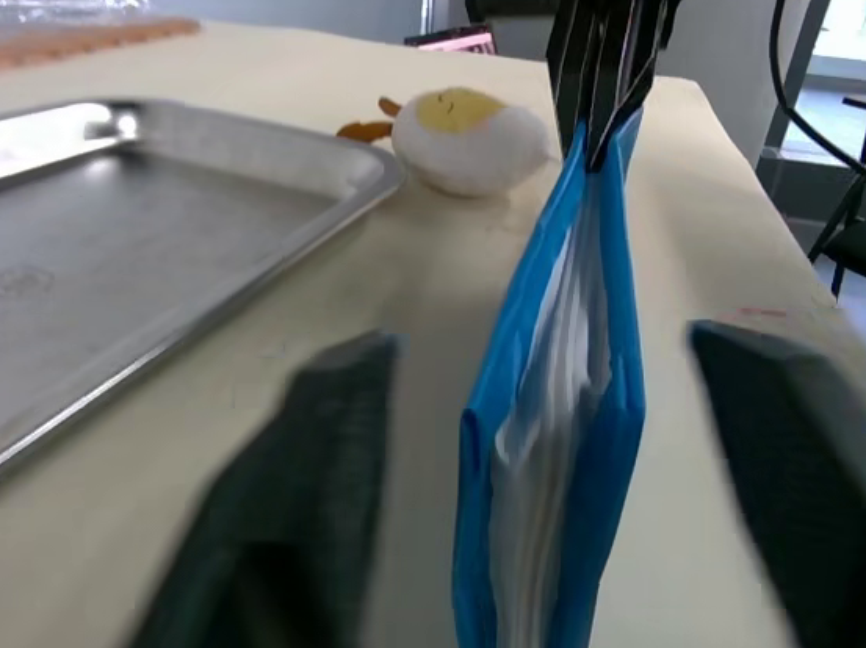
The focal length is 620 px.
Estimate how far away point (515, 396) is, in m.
0.086
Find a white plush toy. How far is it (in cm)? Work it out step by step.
Location: (473, 146)
Endpoints: (430, 183), (464, 89)
Size in pixels = sqrt((464 - 430)^2 + (183 - 89)^2) = 100 px
Real size ≈ 5.3 cm
Depth = focal length * real size / size in pixels = 620 * 5.3 / 100 = 32.9 cm
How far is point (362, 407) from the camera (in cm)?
7.9
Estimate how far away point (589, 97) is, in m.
0.185
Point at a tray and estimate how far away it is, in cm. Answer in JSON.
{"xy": [138, 219], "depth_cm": 29.1}
